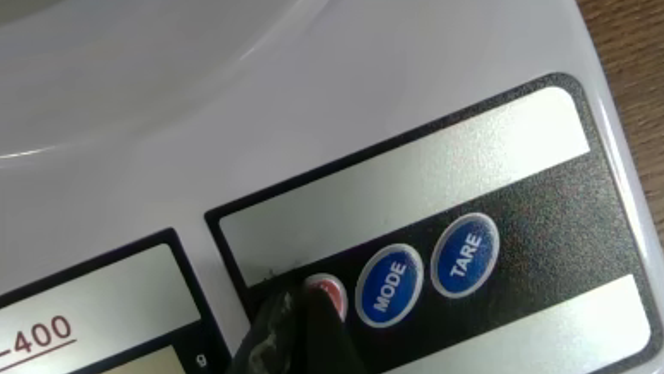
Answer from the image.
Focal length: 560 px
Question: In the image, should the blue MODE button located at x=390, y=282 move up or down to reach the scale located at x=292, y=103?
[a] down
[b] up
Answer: [b]

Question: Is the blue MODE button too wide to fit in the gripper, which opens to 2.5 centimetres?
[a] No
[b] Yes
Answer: [a]

